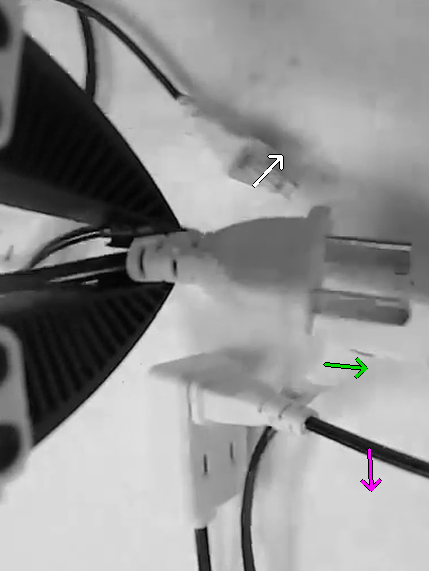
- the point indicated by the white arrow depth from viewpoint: 17.7 cm.
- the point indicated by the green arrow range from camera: 17.2 cm.
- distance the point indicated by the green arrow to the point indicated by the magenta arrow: 4.1 cm.
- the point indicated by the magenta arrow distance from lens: 17.5 cm.
